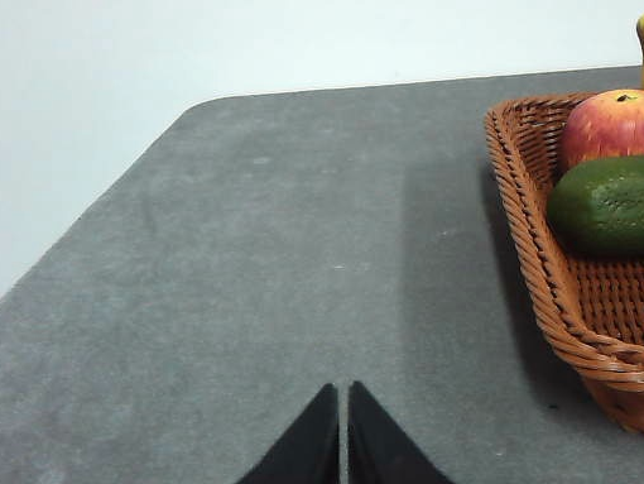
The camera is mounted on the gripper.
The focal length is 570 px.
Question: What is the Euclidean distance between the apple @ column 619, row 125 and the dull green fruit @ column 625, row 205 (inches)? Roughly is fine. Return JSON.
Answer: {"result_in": 3}

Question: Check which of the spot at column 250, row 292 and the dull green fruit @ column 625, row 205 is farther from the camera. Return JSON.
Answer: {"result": "spot at column 250, row 292"}

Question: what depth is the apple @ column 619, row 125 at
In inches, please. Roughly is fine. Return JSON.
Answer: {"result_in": 14}

